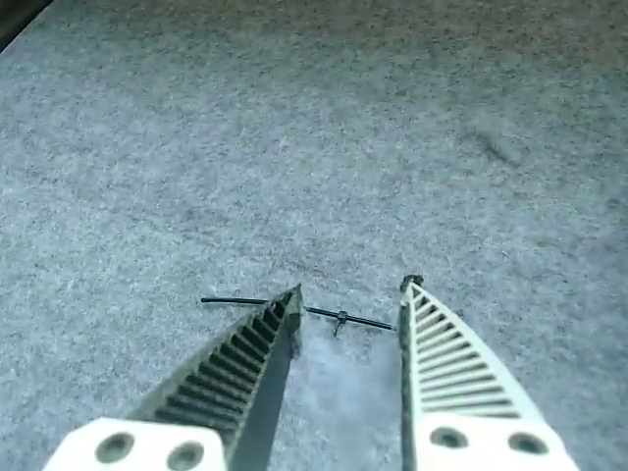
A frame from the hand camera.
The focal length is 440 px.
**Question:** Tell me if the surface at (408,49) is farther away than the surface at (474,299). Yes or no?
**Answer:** Yes

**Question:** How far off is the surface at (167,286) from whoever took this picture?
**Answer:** 9.7 inches

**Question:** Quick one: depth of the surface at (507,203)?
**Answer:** 9.4 inches

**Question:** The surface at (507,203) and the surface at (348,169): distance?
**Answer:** 3.6 inches

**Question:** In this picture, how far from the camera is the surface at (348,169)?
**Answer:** 10.5 inches

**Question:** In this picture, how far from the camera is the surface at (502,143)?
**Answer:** 10.1 inches

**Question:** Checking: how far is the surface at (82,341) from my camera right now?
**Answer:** 9.4 inches

